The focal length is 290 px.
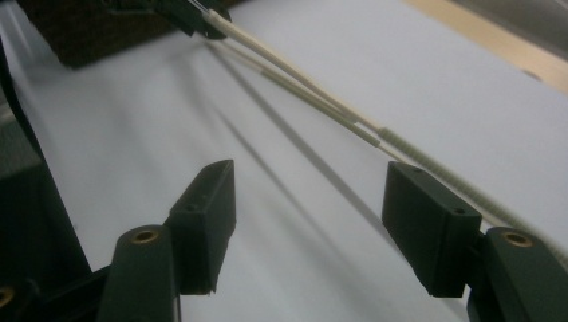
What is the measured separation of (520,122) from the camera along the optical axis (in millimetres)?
313

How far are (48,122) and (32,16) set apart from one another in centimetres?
11.0

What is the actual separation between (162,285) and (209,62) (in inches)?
13.80

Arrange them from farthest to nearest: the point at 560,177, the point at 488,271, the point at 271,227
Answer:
the point at 560,177 → the point at 271,227 → the point at 488,271

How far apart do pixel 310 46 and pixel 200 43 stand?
145 millimetres

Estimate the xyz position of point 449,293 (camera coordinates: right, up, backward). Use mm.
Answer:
(43, -34, -75)

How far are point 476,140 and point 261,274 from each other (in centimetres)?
25.4

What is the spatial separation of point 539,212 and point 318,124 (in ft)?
0.713

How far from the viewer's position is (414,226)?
0.271 feet

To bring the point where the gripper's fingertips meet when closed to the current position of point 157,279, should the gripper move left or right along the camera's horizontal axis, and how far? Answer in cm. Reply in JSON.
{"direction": "left", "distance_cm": 3.2}

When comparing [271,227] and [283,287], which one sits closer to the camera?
[283,287]

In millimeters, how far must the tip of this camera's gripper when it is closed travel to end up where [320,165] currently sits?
175

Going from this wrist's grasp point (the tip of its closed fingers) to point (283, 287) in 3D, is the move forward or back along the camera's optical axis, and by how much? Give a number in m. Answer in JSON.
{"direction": "forward", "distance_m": 0.116}

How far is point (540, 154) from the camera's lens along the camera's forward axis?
11.48 inches

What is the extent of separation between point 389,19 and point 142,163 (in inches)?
14.67

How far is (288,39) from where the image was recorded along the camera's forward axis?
1.269ft

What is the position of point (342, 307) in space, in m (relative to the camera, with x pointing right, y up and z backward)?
(0.045, -0.112, -0.220)

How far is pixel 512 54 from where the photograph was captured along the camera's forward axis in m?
0.401

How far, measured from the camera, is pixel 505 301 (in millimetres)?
55

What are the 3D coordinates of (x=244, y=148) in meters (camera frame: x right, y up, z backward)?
(-0.040, 0.013, -0.296)

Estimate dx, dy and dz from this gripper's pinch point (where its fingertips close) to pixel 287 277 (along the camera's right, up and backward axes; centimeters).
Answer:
(-0.6, -8.6, -12.0)

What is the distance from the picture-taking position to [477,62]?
1.192 ft

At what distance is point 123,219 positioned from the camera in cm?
25.8

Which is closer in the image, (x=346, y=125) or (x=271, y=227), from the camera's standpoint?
(x=271, y=227)

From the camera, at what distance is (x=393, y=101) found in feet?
1.079

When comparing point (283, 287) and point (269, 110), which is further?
point (269, 110)

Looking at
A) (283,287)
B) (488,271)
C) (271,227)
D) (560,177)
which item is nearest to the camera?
(488,271)
